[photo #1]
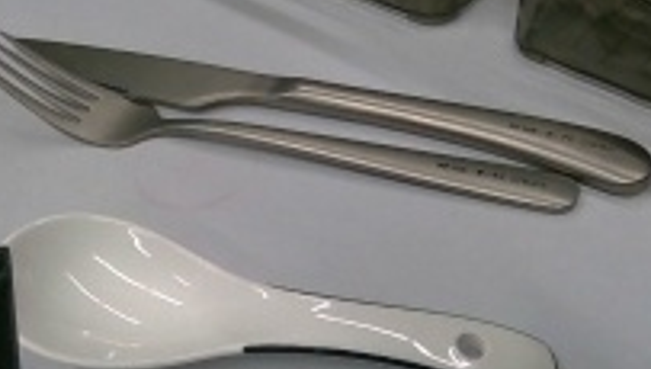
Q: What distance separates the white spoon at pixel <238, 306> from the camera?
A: 6.7 in
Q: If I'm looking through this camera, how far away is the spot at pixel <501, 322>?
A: 6.6 in
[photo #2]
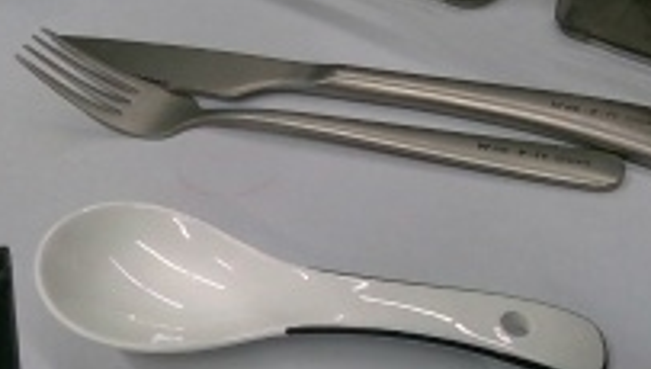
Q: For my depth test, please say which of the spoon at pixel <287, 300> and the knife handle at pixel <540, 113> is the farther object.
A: the knife handle
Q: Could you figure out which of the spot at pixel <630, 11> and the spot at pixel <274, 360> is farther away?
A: the spot at pixel <630, 11>
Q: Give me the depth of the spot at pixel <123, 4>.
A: 11.5 in
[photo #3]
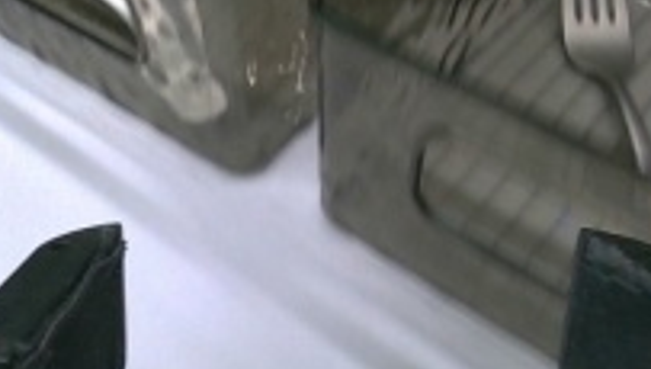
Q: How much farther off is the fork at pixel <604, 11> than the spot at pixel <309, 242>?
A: 2.4 in
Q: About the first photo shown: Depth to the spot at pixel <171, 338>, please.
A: 6.7 in
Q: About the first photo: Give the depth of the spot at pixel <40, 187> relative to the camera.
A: 8.5 in
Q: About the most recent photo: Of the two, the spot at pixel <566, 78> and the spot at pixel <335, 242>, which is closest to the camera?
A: the spot at pixel <335, 242>
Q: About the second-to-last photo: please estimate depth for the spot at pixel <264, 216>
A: 7.8 in
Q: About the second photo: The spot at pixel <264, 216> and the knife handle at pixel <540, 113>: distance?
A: 3.3 in
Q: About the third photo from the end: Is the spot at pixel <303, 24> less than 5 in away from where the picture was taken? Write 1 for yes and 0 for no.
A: 0
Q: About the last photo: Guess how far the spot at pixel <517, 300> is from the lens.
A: 6.9 in
